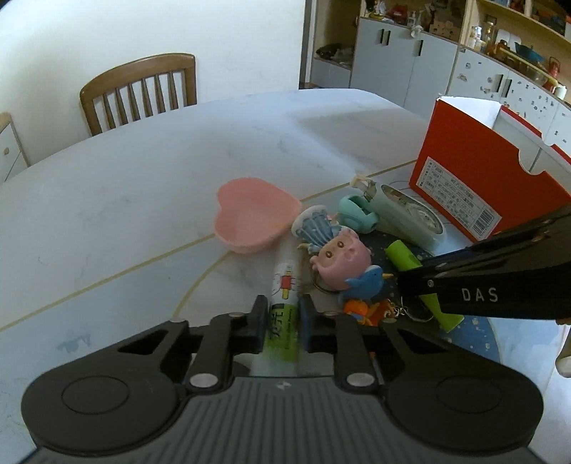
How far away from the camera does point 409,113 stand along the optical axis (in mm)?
462

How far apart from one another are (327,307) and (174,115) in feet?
1.235

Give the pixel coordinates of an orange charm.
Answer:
[360, 311]

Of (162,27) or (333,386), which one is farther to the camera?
(162,27)

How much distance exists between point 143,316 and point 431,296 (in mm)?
201

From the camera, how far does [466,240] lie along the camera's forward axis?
0.229 metres

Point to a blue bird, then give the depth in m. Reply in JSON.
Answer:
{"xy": [364, 284], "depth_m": 0.159}

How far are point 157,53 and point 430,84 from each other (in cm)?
184.7

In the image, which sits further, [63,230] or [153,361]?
[63,230]

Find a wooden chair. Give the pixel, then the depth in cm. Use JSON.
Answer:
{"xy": [139, 93], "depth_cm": 80.3}

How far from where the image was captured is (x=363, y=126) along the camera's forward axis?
0.385m

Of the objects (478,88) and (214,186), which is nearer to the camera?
(214,186)

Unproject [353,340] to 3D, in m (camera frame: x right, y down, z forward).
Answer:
(0.024, 0.035, 0.084)

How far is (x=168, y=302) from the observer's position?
174mm

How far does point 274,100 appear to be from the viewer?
42.9cm

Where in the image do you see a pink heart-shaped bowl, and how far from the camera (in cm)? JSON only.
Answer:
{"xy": [253, 218], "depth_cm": 20.7}

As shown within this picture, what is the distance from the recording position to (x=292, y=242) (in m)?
0.188

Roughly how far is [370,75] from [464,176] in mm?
2362

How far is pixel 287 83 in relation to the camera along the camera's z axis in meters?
1.144

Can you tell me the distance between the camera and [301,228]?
0.183 meters

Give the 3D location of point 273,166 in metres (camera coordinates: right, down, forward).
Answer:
(-0.010, -0.078, 0.288)
